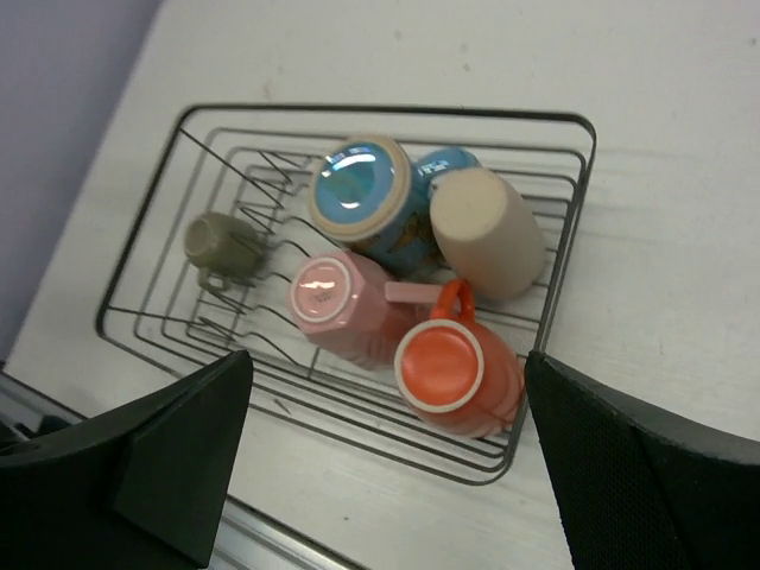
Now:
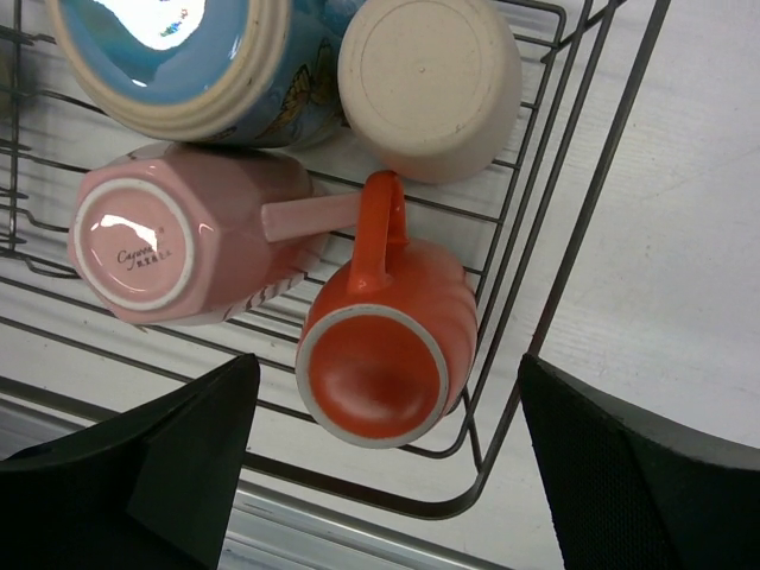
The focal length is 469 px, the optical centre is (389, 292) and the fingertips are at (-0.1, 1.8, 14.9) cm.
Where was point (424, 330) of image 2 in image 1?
[471, 335]
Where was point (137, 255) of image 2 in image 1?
[320, 297]
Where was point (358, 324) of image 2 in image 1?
[433, 332]
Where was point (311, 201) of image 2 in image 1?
[414, 285]
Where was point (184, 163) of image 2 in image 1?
[352, 255]
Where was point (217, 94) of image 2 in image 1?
[372, 218]
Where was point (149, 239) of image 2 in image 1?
[327, 288]
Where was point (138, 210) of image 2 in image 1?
[326, 274]
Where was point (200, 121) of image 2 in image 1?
[363, 230]
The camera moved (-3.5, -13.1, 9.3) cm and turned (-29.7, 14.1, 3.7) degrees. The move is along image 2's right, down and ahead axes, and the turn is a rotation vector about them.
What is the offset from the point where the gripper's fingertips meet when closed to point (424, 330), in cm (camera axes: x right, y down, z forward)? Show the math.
Same point in image 1: (471, 335)
Lens distortion: small
With the camera's turn undone = (471, 335) rotated by (29.7, -14.1, -3.7) degrees = (349, 76)
Parallax in y = 76 - 330 = -254 px
Pixels from centre = 76 - 292 = -216 px
Depth = (focal length * move down - pixels from centre * move ahead) / parallax = (469 * (-13.1) - (-216) * 9.3) / (-254) = (-6143.9 - (-2008.8)) / (-254) = -4135.1 / (-254) = 16.3 cm
Right of the camera = (x - centre x) * depth / focal length = (424 - 389) * 16.3 / 469 = 1.2 cm
Down from the camera = (y - centre y) * depth / focal length = (330 - 292) * 16.3 / 469 = 1.3 cm
From the fingertips = (right, down, depth) - fingertips = (1.2, 1.3, 16.3) - (-0.1, 1.8, 14.9) = (1.3, -0.5, 1.4) cm
Would the fingertips close on that exact spot? maybe
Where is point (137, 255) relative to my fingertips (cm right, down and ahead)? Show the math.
Same point in image 1: (320, 297)
Lens distortion: small
With the camera's turn undone = (320, 297) rotated by (29.7, -14.1, -3.7) degrees = (163, 30)
Parallax in y = 30 - 255 = -225 px
Pixels from centre = 30 - 292 = -262 px
Depth = (focal length * move down - pixels from centre * move ahead) / parallax = (469 * (-13.1) - (-262) * 9.3) / (-225) = (-6143.9 - (-2436.6)) / (-225) = -3707.3 / (-225) = 16.5 cm
Right of the camera = (x - centre x) * depth / focal length = (137 - 389) * 16.5 / 469 = -8.9 cm
Down from the camera = (y - centre y) * depth / focal length = (255 - 292) * 16.5 / 469 = -1.3 cm
From the fingertips = (right, down, depth) - fingertips = (-8.9, -1.3, 16.5) - (-0.1, 1.8, 14.9) = (-8.8, -3.1, 1.6) cm
Would the fingertips close on that exact spot? no
